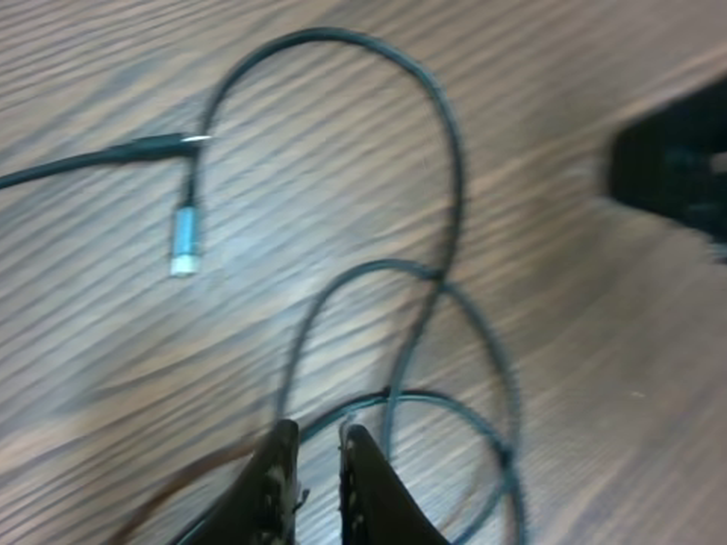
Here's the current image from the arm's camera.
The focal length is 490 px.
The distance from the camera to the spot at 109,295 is 198 millimetres.
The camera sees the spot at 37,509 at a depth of 181 millimetres.
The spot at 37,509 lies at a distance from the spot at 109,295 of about 87 millimetres.
